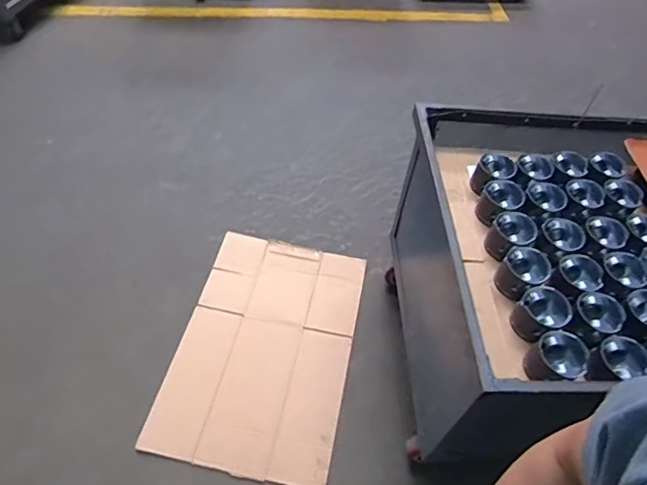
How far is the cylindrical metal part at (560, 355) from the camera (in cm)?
87.3
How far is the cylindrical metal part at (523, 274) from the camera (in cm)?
99.0
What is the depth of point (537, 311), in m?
0.902
